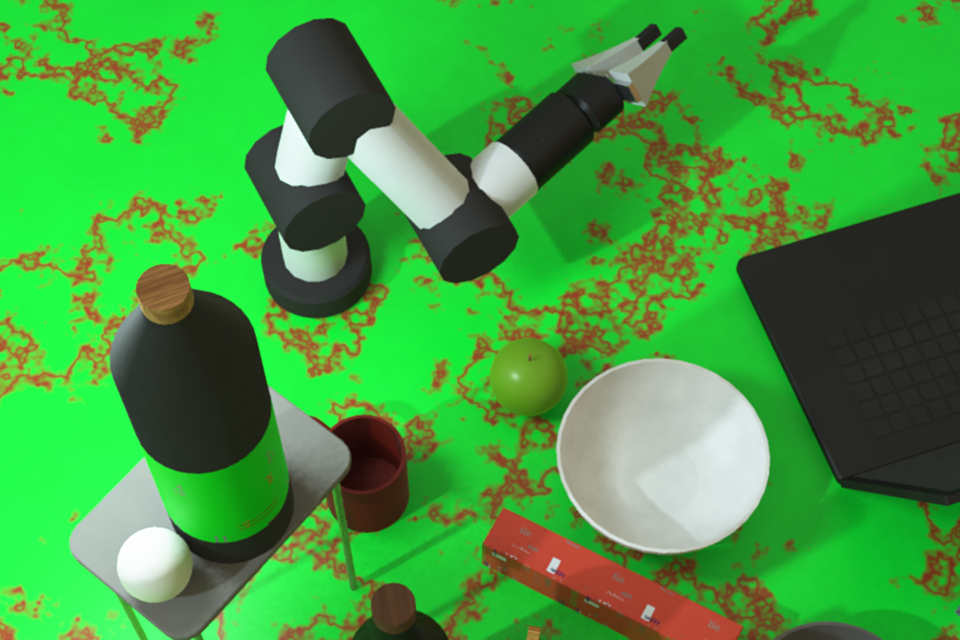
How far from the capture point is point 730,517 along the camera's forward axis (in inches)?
57.85

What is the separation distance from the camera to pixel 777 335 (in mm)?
1574

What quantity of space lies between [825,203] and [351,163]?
46.0 centimetres

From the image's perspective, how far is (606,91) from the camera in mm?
1514

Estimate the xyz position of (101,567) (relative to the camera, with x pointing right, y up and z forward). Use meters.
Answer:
(-0.265, -0.173, 1.204)

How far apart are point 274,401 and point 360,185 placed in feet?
1.456

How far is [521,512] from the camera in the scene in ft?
4.927

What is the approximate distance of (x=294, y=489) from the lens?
1233mm

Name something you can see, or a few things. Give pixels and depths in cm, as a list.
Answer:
- bowl [662,456]: 152.3 cm
- mug [370,472]: 151.6 cm

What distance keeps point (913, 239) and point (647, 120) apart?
28.4 cm

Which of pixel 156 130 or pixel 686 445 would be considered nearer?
pixel 686 445

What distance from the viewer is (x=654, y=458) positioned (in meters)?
1.522

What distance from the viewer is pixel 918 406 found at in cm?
153.9

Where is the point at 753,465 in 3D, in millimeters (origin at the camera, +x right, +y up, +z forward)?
(236, -125, 1484)

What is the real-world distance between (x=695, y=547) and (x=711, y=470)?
10.9cm

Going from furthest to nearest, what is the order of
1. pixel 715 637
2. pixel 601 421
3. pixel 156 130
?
pixel 156 130 > pixel 601 421 > pixel 715 637

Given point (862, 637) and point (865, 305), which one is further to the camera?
point (865, 305)

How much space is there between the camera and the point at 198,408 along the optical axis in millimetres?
1000
